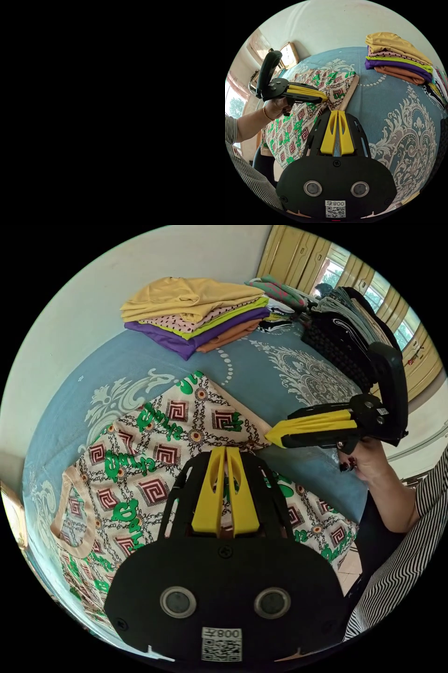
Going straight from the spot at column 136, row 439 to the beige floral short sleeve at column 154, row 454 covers 44 mm.
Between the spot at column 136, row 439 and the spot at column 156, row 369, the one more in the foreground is the spot at column 136, row 439.
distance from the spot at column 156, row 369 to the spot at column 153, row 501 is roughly 264 mm
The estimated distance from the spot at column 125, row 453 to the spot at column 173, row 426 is 91 mm.
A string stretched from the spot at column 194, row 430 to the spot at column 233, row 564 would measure 184 mm.
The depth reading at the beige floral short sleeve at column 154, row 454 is 180 mm.
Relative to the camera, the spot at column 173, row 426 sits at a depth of 197 mm.
